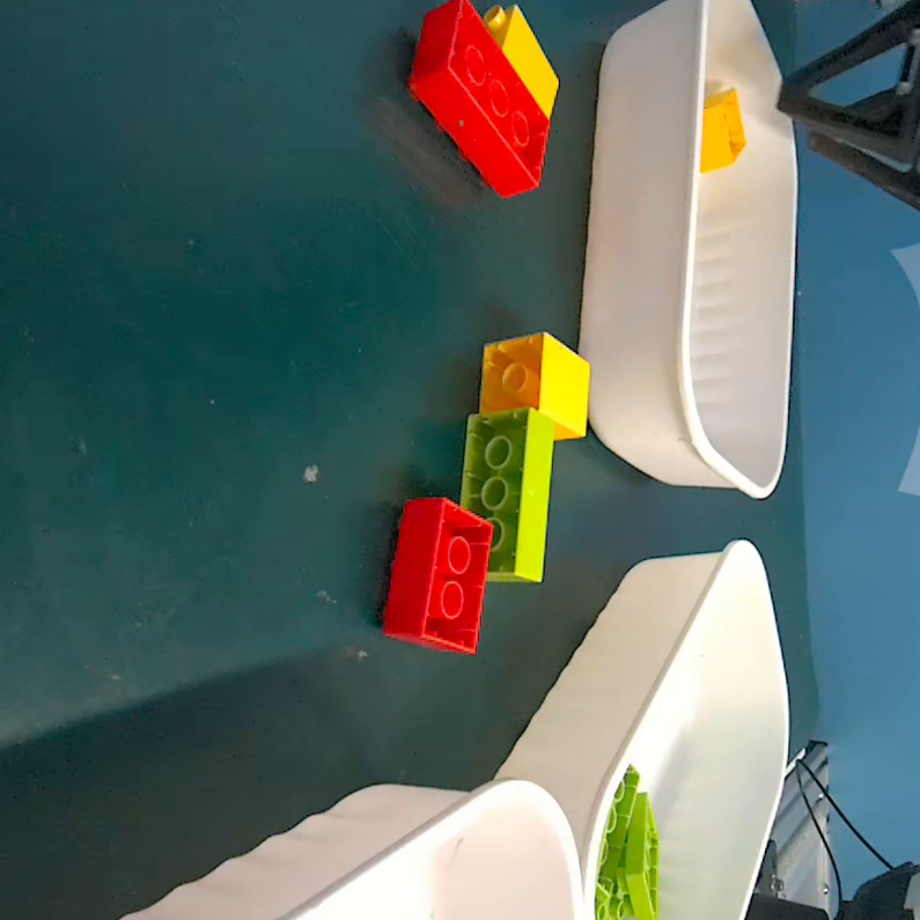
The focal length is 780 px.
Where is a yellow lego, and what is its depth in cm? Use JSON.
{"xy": [529, 368], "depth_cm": 31.5}
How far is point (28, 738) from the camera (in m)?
0.186
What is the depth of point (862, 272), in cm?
75.6
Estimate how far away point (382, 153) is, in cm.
28.1
